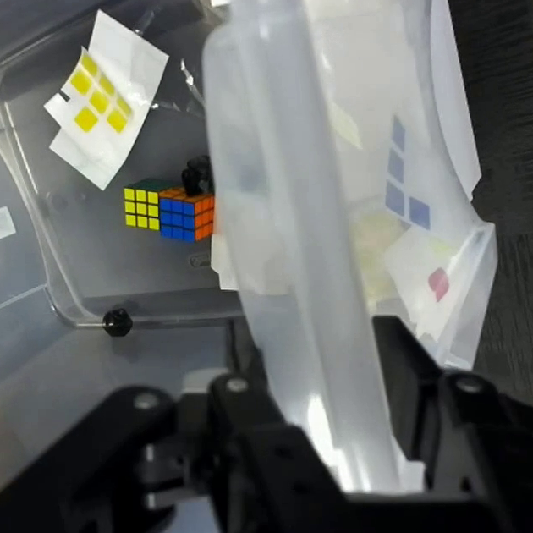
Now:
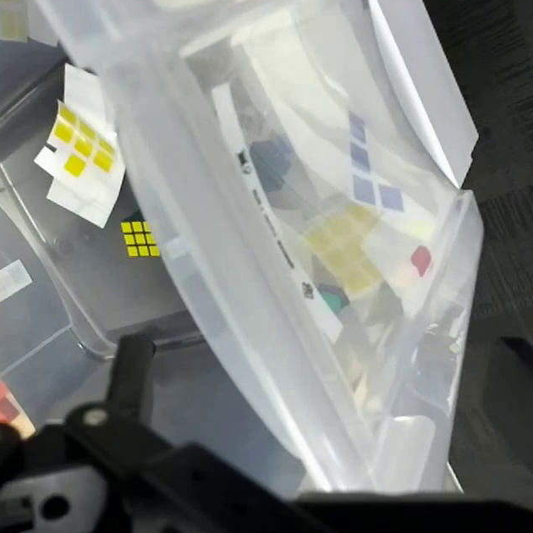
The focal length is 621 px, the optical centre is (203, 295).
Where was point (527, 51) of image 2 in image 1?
out of view
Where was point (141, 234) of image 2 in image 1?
[143, 204]
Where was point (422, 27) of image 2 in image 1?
[449, 57]
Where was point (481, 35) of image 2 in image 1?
[502, 78]
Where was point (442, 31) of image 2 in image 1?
[466, 66]
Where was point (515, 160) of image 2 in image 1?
[510, 207]
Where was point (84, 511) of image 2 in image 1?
on the gripper
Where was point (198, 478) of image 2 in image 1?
on the gripper
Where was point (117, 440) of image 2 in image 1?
on the gripper
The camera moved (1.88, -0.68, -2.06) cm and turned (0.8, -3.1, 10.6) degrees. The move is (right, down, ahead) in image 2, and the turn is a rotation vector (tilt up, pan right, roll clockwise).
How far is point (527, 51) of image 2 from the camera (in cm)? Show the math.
Match in image 1: out of view, so can't triangulate
Estimated depth ≈ 113.1 cm
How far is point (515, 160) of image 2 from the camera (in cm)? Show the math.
Match in image 1: (510, 207)
Lens distortion: small
Corrected for the turn = (510, 207) rotated by (-0.8, 3.1, -10.6) degrees = (530, 154)
Parallax in x = 530 - 515 = 15 px
Pixels from centre = 530 - 203 = 327 px
Depth = (focal length × move right - pixels from centre × move ahead) / parallax = (621 × 1.88 - 327 × (-2.06)) / 15 = (1167.48 - (-673.62)) / 15 = 1841.1 / 15 = 122.7 cm
